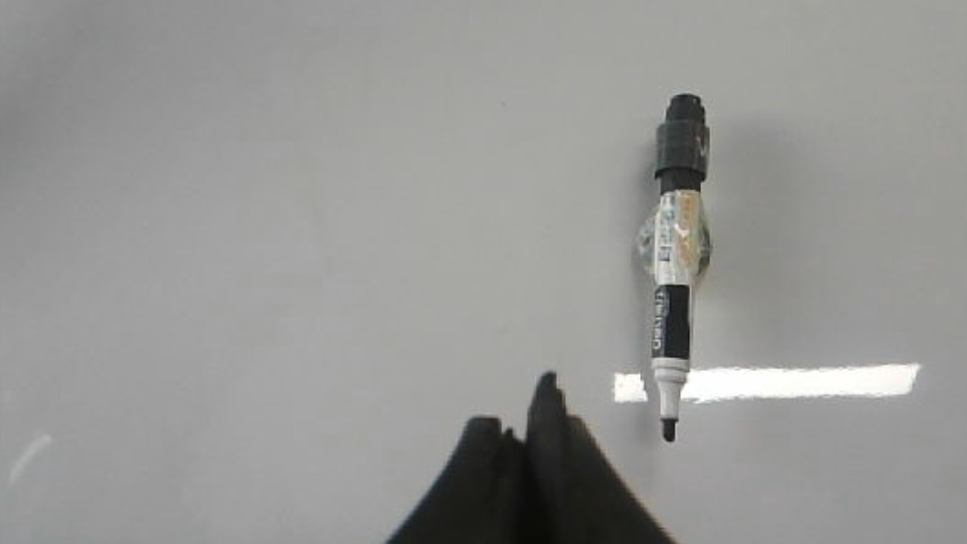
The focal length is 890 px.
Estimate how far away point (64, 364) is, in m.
0.367
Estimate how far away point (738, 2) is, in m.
0.388
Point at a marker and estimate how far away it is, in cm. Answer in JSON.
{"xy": [683, 136], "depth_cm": 34.3}
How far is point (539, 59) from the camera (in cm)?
38.6
